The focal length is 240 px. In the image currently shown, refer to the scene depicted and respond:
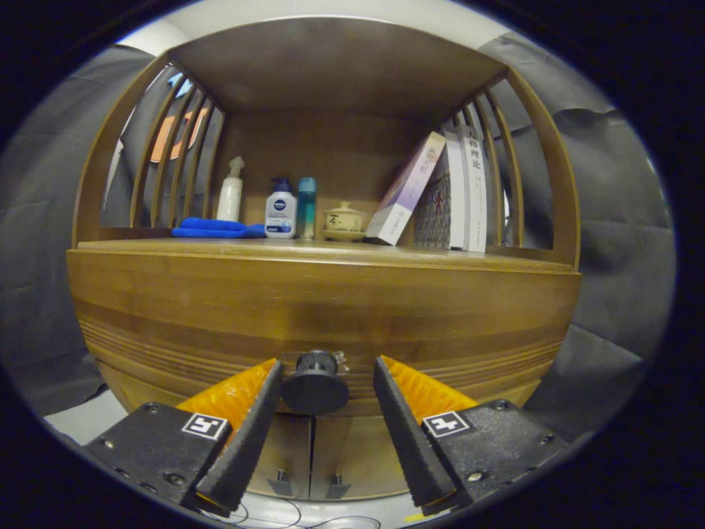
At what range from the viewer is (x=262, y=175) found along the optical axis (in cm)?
46.5

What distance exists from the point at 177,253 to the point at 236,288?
0.053 metres

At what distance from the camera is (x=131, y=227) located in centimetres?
21.1

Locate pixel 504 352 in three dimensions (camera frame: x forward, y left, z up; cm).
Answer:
(16.8, -14.3, -9.0)

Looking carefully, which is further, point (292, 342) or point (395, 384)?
point (292, 342)

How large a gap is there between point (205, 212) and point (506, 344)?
576mm

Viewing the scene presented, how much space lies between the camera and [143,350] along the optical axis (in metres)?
0.127

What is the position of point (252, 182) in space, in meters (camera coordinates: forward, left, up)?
(0.464, 0.219, 0.212)

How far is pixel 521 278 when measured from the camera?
15.9 cm

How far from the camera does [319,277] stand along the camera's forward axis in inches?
5.59

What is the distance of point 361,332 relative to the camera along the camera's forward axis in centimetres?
15.0

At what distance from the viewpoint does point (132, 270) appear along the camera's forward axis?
12.1 cm

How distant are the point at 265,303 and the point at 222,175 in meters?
0.475

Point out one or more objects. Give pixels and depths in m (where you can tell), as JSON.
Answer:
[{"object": "blue cloth", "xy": [212, 228], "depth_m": 0.332}, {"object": "knob", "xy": [315, 383]}, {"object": "small pot", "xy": [344, 219], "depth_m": 0.417}, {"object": "drawer", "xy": [322, 316], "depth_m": 0.145}]

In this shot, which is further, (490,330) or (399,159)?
(399,159)

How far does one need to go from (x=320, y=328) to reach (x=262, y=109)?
1.921 ft

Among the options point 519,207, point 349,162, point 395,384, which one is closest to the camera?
point 395,384

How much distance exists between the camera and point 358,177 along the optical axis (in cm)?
49.2
